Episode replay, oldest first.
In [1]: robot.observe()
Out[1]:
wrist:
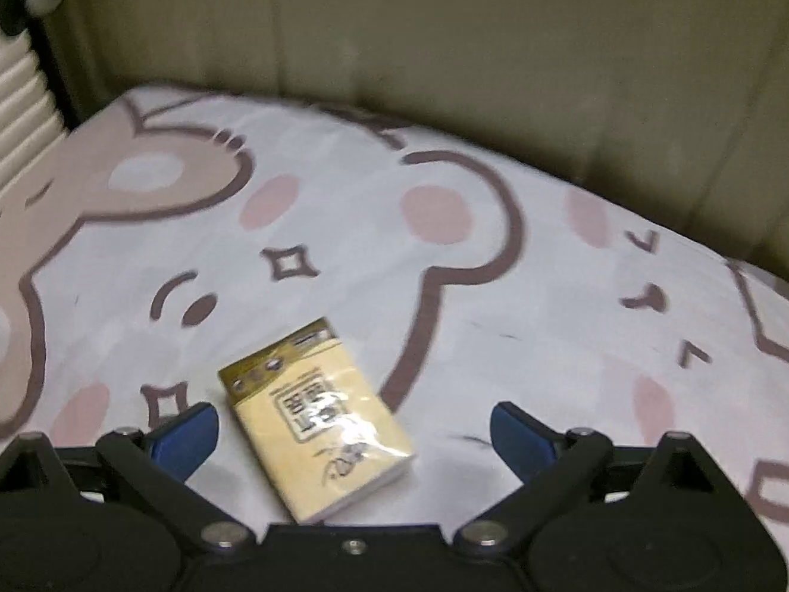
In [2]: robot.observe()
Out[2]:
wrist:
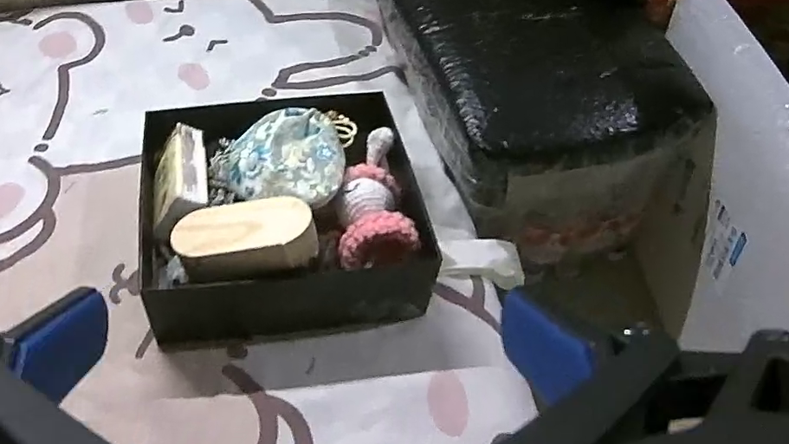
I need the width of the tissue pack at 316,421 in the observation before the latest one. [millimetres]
54 millimeters
